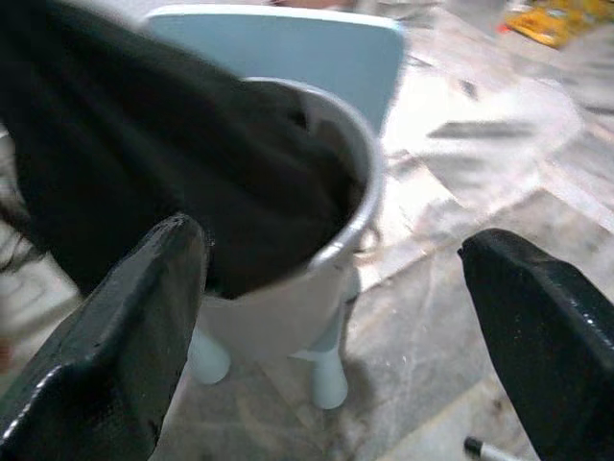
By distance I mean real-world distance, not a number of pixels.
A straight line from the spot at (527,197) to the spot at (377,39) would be 82.6 centimeters long.
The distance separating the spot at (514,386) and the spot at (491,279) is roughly 2.2 centimeters.
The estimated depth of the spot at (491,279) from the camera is 8.6 centimeters.
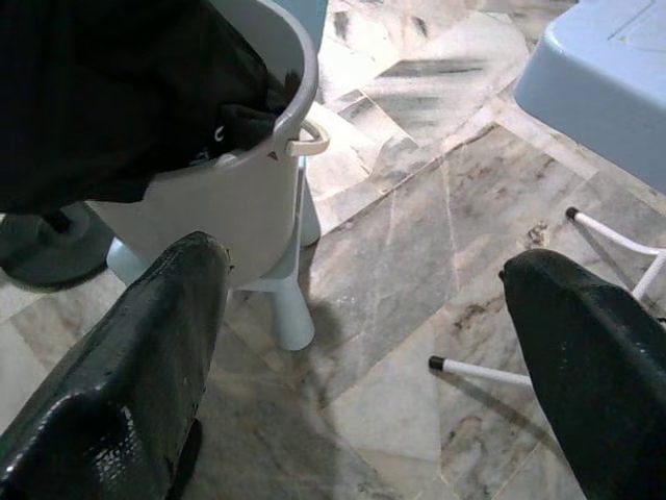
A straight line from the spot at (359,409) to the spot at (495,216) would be 58.4 centimeters long.
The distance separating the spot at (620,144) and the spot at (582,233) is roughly 93.2 centimeters.
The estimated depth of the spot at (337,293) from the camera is 94.3 centimeters.
